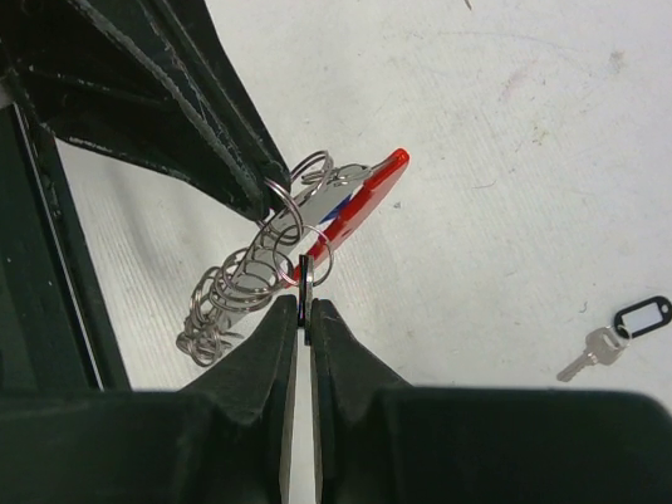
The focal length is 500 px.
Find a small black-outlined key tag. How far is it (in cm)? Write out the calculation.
Position in the image: (652, 313)
Edges: (638, 303), (649, 331)
Size in pixels = √((649 − 638)² + (331 − 303)²) = 30 px
True size ≈ 2.1 cm
Depth = focal length × true size ÷ size in pixels = 500 × 2.1 ÷ 30 = 35.0 cm
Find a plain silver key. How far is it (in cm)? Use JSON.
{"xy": [606, 345], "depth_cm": 35.2}
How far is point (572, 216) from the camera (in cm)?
37.1
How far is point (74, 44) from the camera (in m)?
0.137
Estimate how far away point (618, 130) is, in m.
0.387
